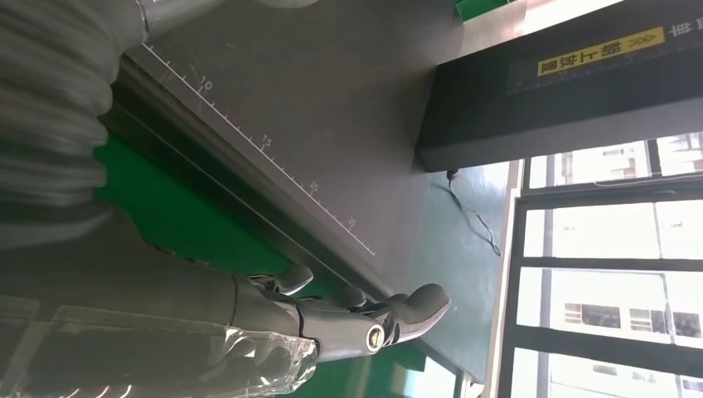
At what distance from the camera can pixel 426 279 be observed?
44.7 cm
